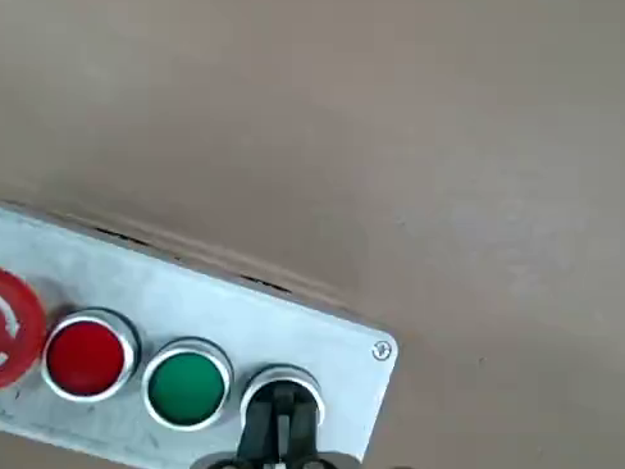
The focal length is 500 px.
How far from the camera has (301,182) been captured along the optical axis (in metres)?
0.237

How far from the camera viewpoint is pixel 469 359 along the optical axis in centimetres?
24.9

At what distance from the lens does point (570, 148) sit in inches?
9.83

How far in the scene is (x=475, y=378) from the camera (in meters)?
0.249

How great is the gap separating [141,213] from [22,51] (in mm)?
88

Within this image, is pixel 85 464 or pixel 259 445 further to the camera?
pixel 85 464

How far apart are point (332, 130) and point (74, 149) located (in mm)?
119

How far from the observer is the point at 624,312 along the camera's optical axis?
256 millimetres

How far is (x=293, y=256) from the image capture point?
0.782ft

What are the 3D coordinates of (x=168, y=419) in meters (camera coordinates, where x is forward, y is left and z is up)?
(0.157, 0.046, -0.060)

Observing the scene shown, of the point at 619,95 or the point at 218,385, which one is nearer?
the point at 218,385

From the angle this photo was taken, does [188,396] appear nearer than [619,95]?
Yes

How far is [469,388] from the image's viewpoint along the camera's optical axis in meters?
0.249

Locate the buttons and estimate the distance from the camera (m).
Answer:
[186, 383], 0.157 m

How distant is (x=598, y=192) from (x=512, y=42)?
0.087 m

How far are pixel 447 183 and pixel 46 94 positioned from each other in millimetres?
191

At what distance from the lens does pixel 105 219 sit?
229mm

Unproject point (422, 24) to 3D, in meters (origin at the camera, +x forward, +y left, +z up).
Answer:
(0.240, -0.053, 0.100)
